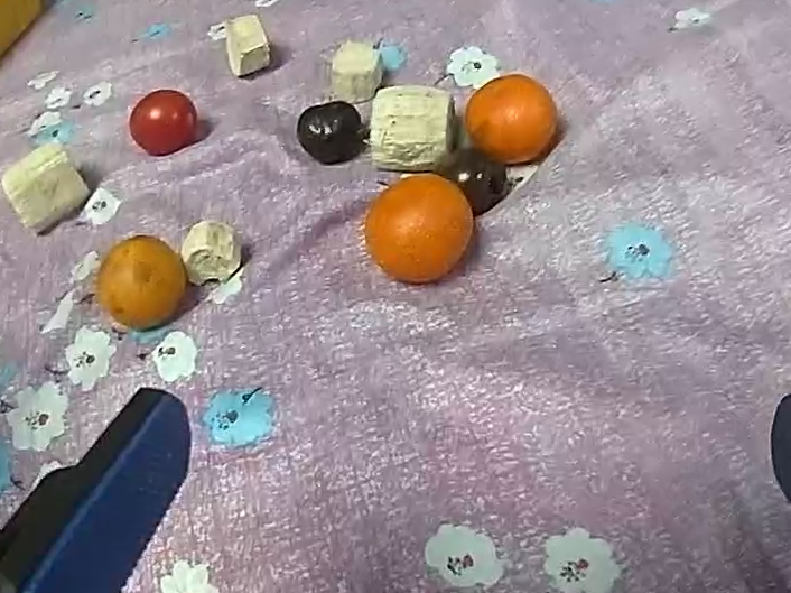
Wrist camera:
[request] Suppose the dark small fruit at (327, 126) is to be moved into the red tomato at (165, 121)'s column of the photo. Is the needed shift toward the right?
[reply] No.
[request] If things can only be pushed rightward in the camera's view, which of the red tomato at (165, 121) or the dark small fruit at (327, 126) should be pushed to widen the gap between them?
[reply] The dark small fruit.
